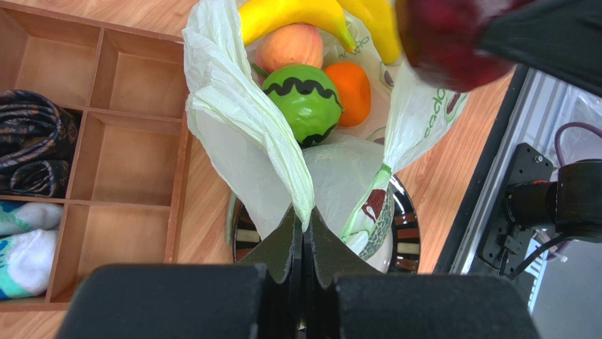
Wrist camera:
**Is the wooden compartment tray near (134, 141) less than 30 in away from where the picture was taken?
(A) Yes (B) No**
(A)

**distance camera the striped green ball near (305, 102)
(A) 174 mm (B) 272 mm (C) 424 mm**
(B)

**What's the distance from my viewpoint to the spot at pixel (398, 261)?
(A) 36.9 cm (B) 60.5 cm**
(A)

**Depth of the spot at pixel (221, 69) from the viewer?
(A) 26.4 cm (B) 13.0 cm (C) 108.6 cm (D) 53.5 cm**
(B)

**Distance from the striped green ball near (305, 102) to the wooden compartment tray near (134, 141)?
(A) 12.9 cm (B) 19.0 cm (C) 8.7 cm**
(B)

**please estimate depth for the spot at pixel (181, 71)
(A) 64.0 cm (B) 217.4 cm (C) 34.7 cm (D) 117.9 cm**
(C)

